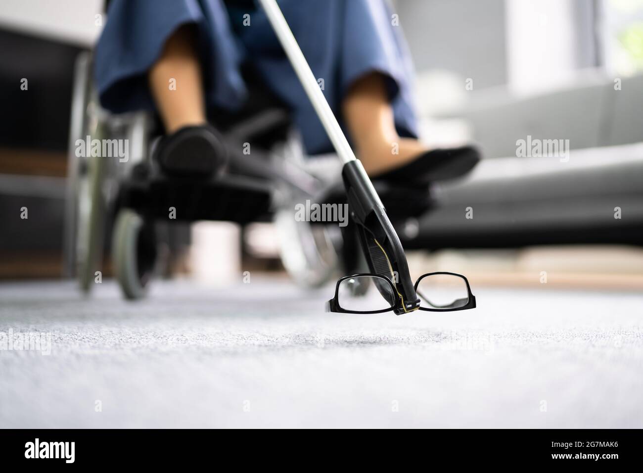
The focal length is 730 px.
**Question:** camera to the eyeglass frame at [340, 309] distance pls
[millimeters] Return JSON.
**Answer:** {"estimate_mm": 670}

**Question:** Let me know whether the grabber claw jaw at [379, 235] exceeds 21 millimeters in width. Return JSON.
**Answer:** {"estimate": true}

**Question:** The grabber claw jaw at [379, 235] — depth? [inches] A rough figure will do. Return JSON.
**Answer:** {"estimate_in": 27}

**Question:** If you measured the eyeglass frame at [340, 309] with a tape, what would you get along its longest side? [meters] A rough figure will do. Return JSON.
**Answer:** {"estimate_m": 0.14}

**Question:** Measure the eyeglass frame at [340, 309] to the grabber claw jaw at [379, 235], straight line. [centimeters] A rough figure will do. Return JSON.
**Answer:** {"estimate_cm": 8}

